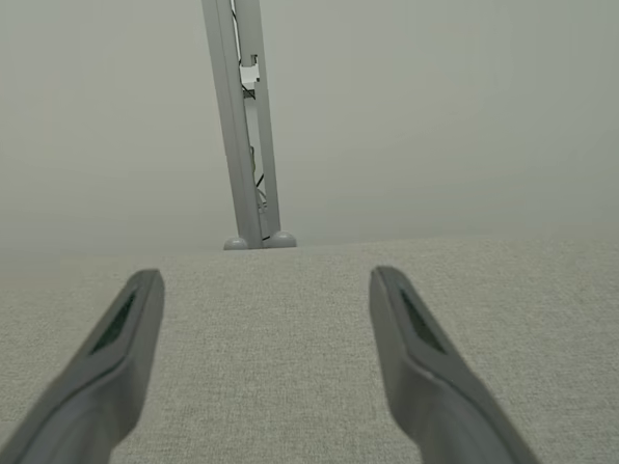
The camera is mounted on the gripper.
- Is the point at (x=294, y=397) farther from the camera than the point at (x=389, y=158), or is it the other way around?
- the point at (x=389, y=158)
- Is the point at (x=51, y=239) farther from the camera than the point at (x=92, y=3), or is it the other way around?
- the point at (x=51, y=239)
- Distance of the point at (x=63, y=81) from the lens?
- Roughly 675 millimetres from the viewpoint.
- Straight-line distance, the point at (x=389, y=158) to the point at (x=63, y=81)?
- Approximately 465 millimetres.
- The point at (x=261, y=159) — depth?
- 739 millimetres or so.
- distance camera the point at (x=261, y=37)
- About 668 millimetres from the camera.
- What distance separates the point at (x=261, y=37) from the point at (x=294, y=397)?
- It's about 517 millimetres.
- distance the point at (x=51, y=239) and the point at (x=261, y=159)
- Just about 358 millimetres.
